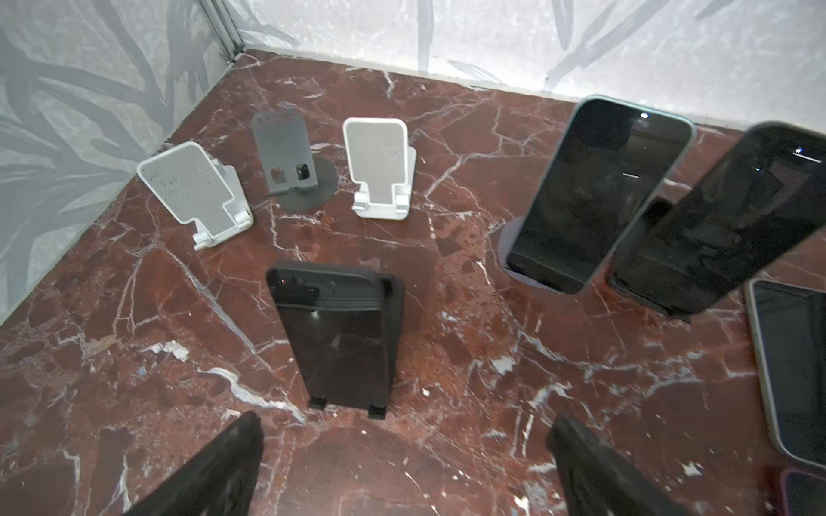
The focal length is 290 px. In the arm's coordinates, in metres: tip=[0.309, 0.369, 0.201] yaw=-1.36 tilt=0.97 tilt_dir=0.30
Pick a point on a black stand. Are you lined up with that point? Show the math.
Black stand: at (397, 321)
Where the gripper would land if it went straight down: (426, 428)
Error right in the picture: about -0.025 m
Error up in the picture: about 0.089 m
Picture right, in the arm's axes = (cos(yaw), sin(yaw)) = (cos(-1.36), sin(-1.36)) = (0.209, -0.978)
Picture up, in the arm's axes = (-sin(yaw), cos(yaw)) = (0.978, 0.209)
Move = error right * picture right + error up * picture up = -0.025 * (0.209, -0.978) + 0.089 * (0.978, 0.209) = (0.082, 0.043) m
New position = tip + move = (0.309, 0.369) + (0.082, 0.043) = (0.391, 0.412) m
Length of the move = sqrt(0.082^2 + 0.043^2) = 0.093 m
Lined up (within 0.02 m)? 0.093 >= 0.02, so no
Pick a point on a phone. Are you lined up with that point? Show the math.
Phone: at (340, 344)
Where the gripper would land if it went straight down: (426, 428)
Error right in the picture: about -0.052 m
Error up in the picture: about 0.048 m
Picture right, in the arm's axes = (cos(yaw), sin(yaw)) = (cos(-1.36), sin(-1.36)) = (0.209, -0.978)
Picture up, in the arm's axes = (-sin(yaw), cos(yaw)) = (0.978, 0.209)
Move = error right * picture right + error up * picture up = -0.052 * (0.209, -0.978) + 0.048 * (0.978, 0.209) = (0.036, 0.061) m
New position = tip + move = (0.309, 0.369) + (0.036, 0.061) = (0.345, 0.430) m
Length of the move = sqrt(0.036^2 + 0.061^2) = 0.071 m
Lined up (within 0.02 m)? 0.071 >= 0.02, so no
